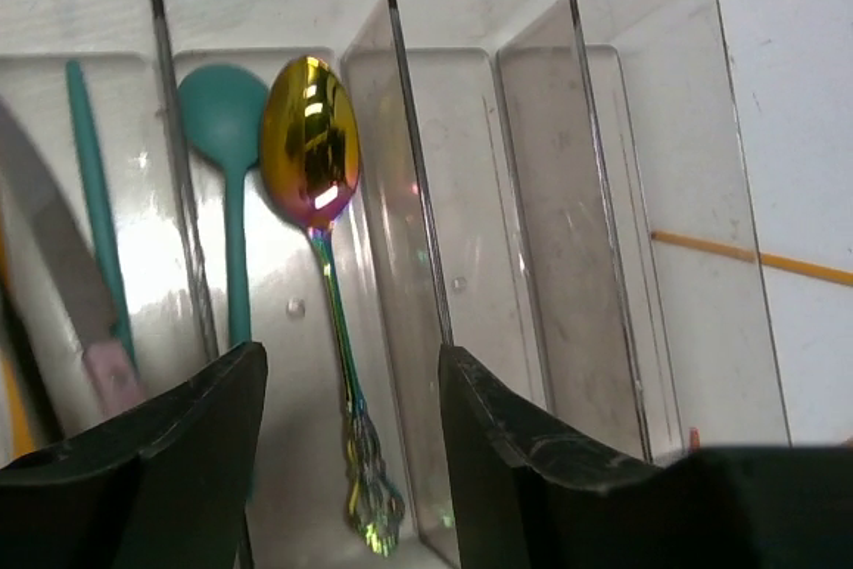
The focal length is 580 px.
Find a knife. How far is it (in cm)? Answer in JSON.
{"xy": [33, 184], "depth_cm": 20.5}
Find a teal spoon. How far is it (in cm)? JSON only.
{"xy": [223, 99], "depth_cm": 22.5}
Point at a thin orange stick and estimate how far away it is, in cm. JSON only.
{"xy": [815, 271], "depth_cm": 34.5}
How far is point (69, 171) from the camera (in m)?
0.220
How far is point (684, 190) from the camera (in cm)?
28.4
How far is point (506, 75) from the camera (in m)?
0.277
